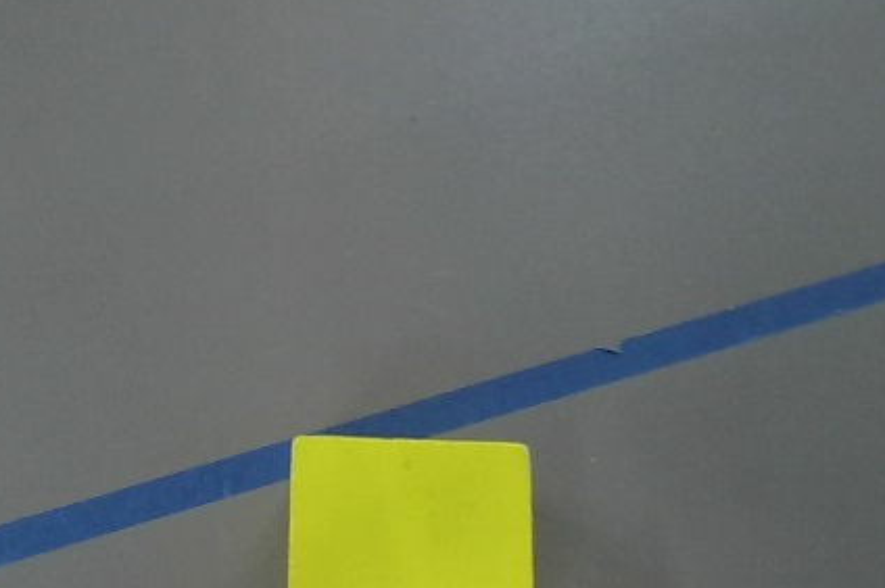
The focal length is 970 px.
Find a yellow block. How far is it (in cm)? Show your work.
Location: (412, 572)
Endpoints: (290, 558), (530, 564)
Size in pixels = √((530 - 290)² + (564 - 558)²) = 240 px
True size ≈ 4.8 cm
Distance from the camera = focal length · true size / size in pixels = 970 · 4.8 / 240 = 19.4 cm
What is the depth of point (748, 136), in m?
0.270
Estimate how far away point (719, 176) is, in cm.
26.7
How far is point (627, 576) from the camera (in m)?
0.245
